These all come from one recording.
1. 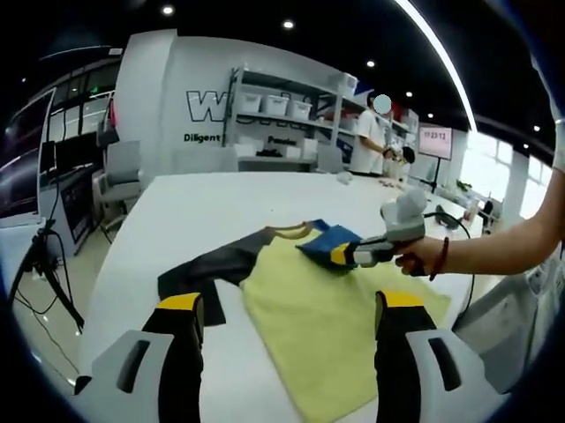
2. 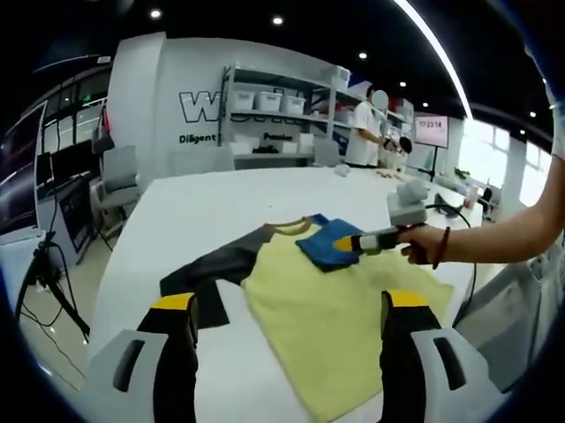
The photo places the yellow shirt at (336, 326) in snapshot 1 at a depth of 230 mm.
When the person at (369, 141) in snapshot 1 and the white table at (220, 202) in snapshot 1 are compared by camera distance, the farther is the person.
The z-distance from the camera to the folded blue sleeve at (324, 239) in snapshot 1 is 452 mm.
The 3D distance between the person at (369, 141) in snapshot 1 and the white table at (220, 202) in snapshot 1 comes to 1493 mm.
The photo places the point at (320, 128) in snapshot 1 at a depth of 3048 mm.
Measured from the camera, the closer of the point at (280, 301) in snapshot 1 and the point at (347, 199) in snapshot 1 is the point at (280, 301) in snapshot 1.
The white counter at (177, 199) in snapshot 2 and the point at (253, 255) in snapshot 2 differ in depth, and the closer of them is the point at (253, 255) in snapshot 2.
